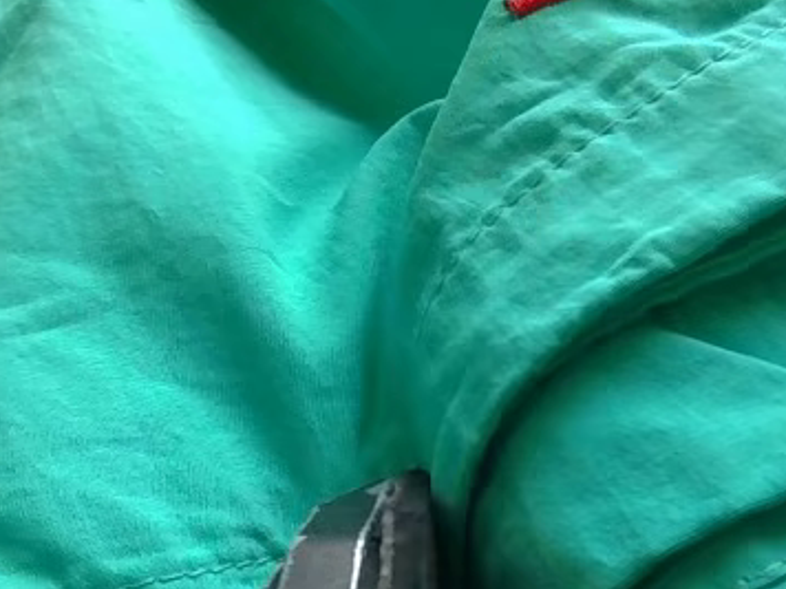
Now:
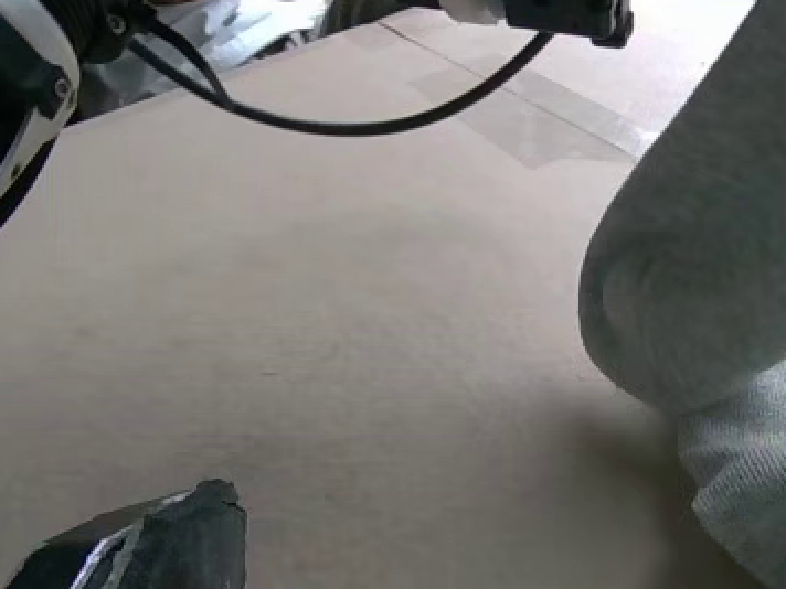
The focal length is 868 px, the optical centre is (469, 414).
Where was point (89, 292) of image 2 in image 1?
out of view
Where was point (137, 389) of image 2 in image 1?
out of view
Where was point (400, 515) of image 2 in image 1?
out of view
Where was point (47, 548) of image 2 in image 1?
on the gripper
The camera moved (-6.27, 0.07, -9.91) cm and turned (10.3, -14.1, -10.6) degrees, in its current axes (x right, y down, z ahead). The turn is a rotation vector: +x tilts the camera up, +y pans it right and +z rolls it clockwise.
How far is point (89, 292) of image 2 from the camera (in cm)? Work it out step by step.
Same point in image 1: out of view, so can't triangulate
Estimated depth ≈ 37.8 cm
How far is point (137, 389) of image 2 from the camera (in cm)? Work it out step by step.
Same point in image 1: out of view, so can't triangulate
Estimated depth ≈ 30.9 cm
